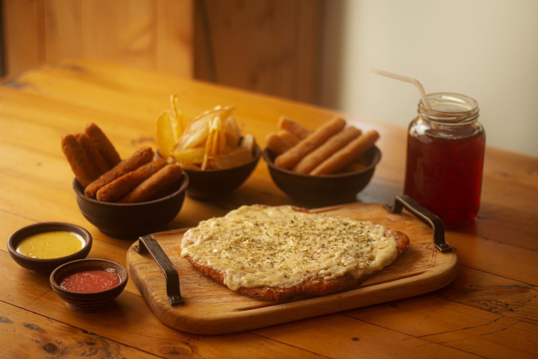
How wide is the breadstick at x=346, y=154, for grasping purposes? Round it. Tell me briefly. For the breadstick at x=346, y=154, the width is 2 cm.
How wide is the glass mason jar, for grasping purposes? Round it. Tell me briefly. For the glass mason jar, the width is 9 cm.
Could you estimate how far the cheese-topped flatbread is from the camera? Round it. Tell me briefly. In camera coordinates, the cheese-topped flatbread has a depth of 97 cm.
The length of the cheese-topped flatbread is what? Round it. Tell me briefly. The object referred to as the cheese-topped flatbread is roughly 24 cm long.
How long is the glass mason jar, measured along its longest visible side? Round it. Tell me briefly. End to end, the glass mason jar spans about 16 cm.
